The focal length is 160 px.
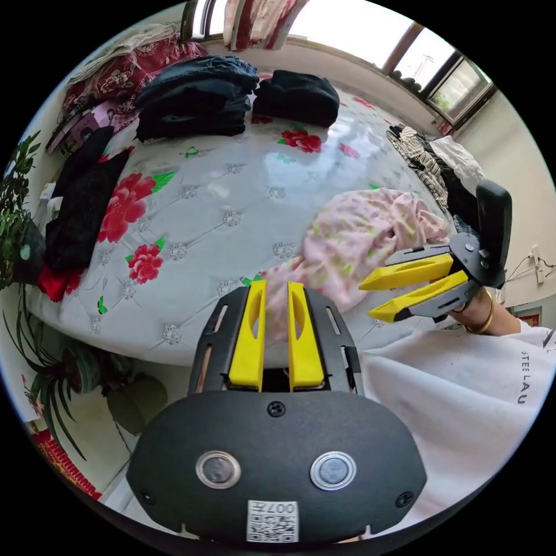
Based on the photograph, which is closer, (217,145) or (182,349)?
(182,349)

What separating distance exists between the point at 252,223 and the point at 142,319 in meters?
0.318

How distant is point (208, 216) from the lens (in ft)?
1.109

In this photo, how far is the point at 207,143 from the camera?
0.388m

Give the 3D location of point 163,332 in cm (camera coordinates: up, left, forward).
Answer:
(-9.8, 23.0, 26.6)

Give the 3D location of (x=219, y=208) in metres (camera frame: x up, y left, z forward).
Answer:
(0.174, 0.140, 0.347)

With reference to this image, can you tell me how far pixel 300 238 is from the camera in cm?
36.5

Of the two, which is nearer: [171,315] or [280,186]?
[171,315]

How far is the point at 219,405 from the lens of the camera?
0.151ft

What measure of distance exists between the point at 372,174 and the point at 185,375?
1661 mm

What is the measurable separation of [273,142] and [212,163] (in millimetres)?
226

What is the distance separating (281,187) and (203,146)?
314 mm

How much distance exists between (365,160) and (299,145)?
0.944 feet

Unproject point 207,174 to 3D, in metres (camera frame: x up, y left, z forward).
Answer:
(0.294, 0.195, 0.362)

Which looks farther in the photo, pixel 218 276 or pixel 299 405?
pixel 218 276

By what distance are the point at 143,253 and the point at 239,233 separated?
23.2 centimetres

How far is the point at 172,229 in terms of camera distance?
0.316 meters

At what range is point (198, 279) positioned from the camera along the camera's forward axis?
0.304m

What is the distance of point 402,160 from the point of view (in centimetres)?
60.0

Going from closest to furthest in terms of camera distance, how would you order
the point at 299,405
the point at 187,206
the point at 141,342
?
the point at 299,405, the point at 141,342, the point at 187,206

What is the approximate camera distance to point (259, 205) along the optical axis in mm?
366

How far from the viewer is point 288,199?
0.384 meters

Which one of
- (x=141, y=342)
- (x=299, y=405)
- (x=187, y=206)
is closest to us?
(x=299, y=405)
